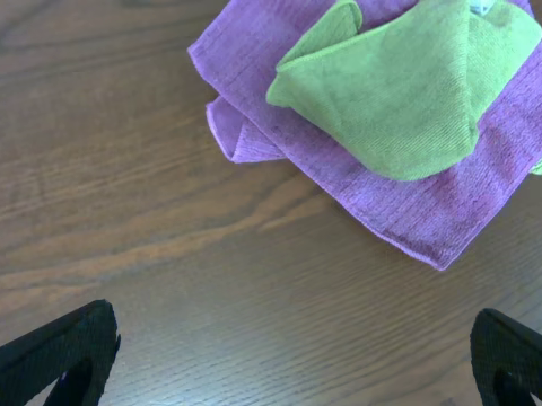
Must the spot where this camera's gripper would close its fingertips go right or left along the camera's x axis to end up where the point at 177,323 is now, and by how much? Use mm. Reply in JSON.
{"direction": "left", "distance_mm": 80}

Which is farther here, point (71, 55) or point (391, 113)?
point (71, 55)

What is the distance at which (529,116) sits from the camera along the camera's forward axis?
0.301 meters

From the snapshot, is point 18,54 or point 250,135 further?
point 18,54

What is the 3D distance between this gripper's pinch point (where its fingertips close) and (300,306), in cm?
21.5

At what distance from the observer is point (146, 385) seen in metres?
0.292

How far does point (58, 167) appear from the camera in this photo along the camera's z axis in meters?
0.328

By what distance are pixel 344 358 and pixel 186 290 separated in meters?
0.141

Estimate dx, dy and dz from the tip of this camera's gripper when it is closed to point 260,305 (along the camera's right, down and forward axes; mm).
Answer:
(-13, 50, 209)

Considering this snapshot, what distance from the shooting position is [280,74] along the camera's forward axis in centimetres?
27.8

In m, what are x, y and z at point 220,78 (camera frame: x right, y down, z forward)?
(-0.043, -0.108, 0.320)

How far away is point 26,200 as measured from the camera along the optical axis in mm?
322

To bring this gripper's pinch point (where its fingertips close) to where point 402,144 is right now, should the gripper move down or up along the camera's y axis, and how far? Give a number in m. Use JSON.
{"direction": "up", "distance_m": 0.076}

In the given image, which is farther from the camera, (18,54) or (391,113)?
(18,54)

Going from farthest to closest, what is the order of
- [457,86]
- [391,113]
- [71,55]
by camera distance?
1. [71,55]
2. [391,113]
3. [457,86]

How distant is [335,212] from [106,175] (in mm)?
202

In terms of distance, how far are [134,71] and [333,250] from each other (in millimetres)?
245

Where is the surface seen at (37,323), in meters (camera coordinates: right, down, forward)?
(-0.186, 0.097, 0.303)

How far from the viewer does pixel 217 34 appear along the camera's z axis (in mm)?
320

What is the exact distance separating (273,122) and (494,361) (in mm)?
258

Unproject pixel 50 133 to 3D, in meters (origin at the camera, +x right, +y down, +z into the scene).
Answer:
(-0.195, -0.062, 0.334)

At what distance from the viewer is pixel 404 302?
0.302m

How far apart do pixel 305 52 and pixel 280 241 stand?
0.507 feet

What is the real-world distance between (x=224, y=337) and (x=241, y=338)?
0.014m

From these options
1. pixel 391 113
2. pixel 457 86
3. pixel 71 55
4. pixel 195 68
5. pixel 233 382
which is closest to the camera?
pixel 457 86

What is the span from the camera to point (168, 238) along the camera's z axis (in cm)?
31.5

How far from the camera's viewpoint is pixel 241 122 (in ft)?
1.046
